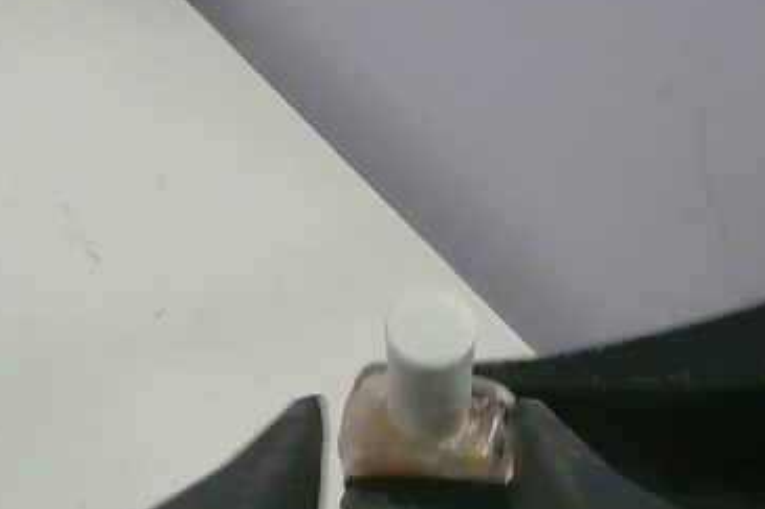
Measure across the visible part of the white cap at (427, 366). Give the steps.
Actual size: about 1.5 cm
Opposite edges: (386, 366), (472, 366)
Apparent size = 472 - 386 = 86 px
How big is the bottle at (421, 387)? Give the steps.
Actual size: about 3.3 cm
Opposite edges: (353, 387), (504, 387)
Apparent size = 504 - 353 = 151 px
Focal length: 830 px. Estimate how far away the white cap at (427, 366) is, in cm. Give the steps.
Depth = focal length * actual size / apparent size = 830 * 1.5 / 86 = 14.5 cm
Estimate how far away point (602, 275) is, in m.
0.781
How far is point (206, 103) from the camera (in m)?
0.774
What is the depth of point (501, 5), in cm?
72.0
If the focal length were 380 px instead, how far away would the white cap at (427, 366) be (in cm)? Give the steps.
Depth = focal length * actual size / apparent size = 380 * 1.5 / 86 = 6.6 cm
